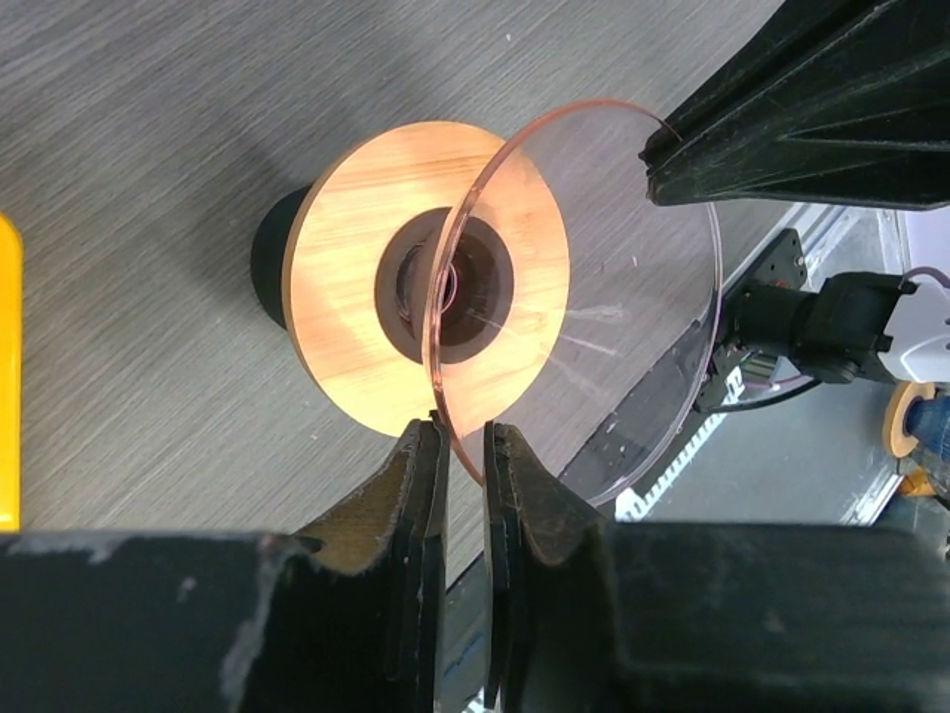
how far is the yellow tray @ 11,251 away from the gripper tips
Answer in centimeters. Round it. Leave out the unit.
19

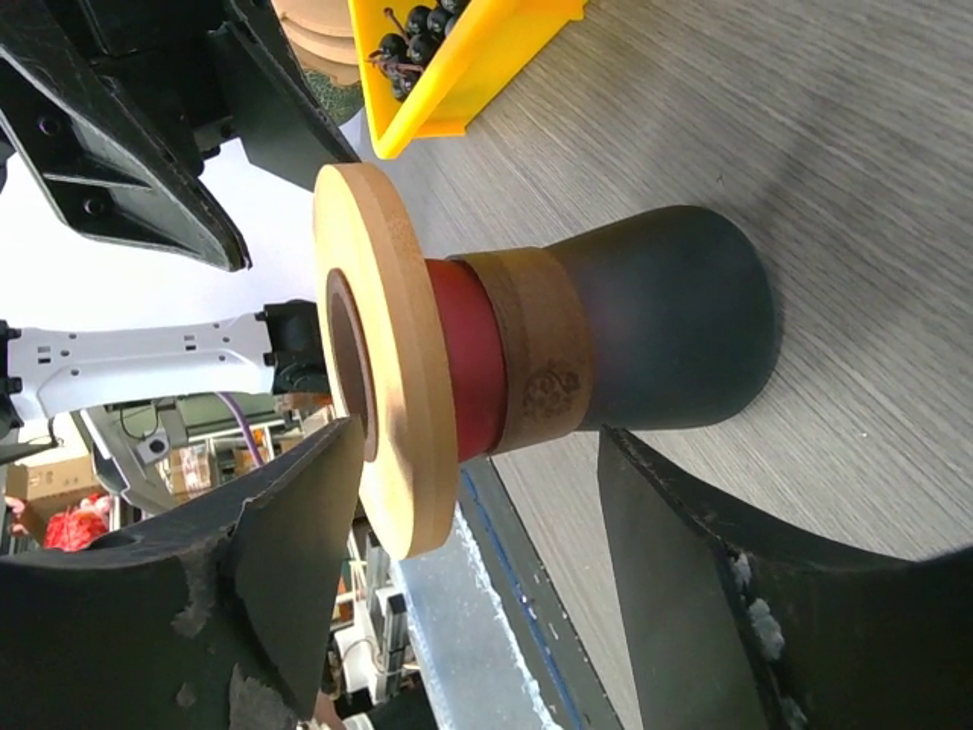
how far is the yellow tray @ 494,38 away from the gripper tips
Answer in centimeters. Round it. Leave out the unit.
20

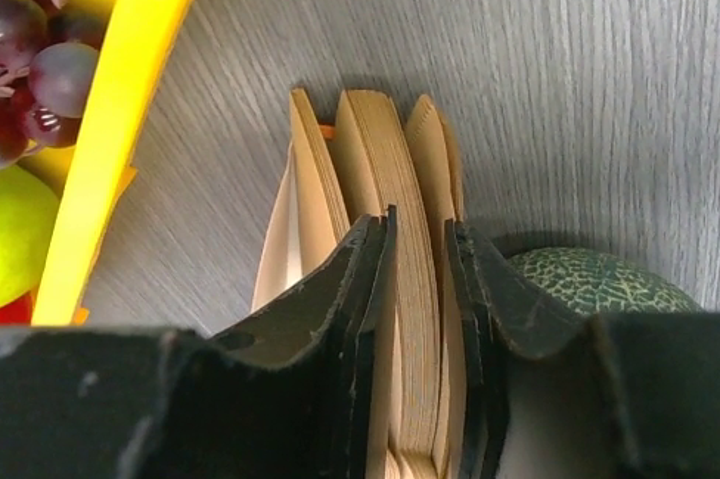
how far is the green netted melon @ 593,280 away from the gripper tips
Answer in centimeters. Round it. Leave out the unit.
8

